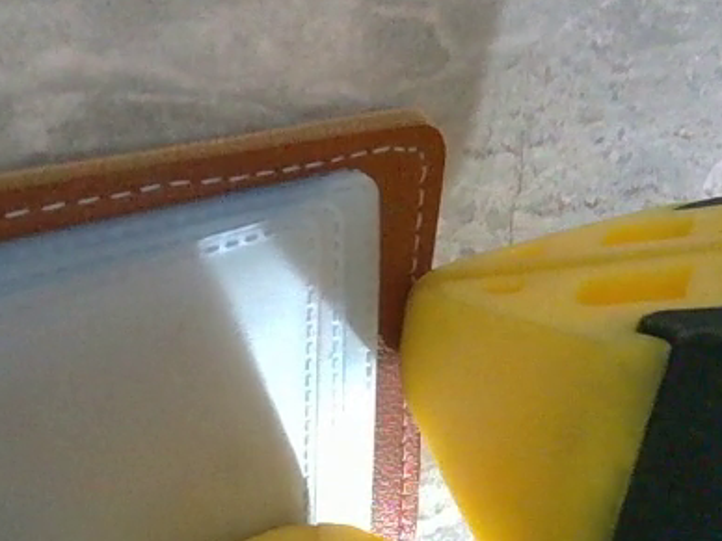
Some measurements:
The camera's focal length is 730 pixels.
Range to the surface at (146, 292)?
6.6 centimeters
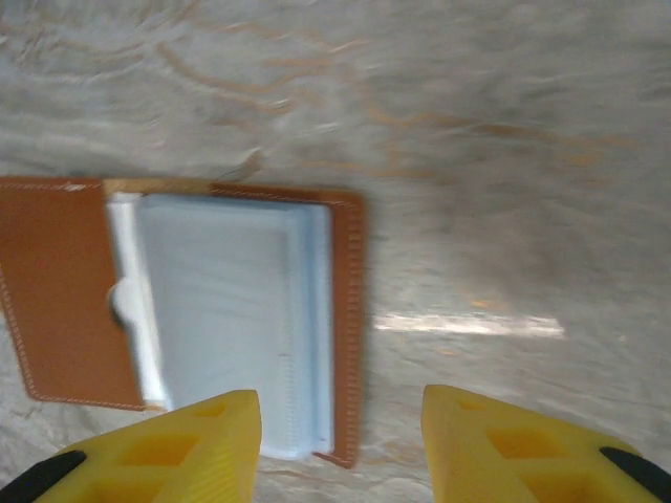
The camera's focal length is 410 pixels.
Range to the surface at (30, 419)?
23.7 centimeters
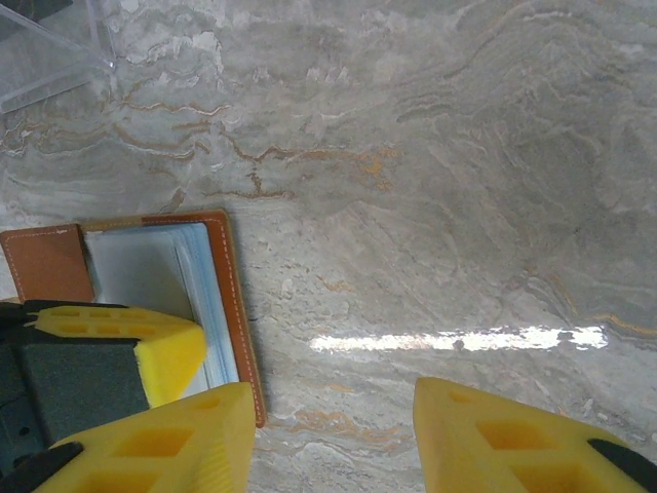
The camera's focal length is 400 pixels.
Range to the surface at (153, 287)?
19.6 centimeters
